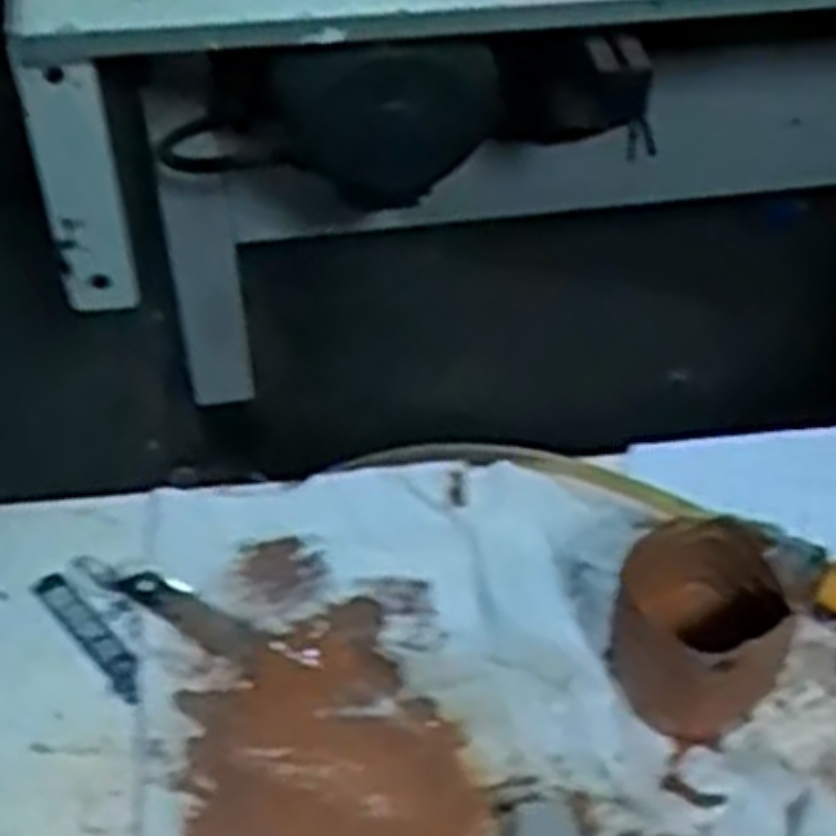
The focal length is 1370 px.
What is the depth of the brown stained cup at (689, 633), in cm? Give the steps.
Edge pixels: (700, 517), (700, 746)
Physical size: about 8.9 cm
Size in pixels = 746 - 517 = 229 px
Distance = focal length * physical size / size in pixels = 1370 * 8.9 / 229 = 53.2 cm
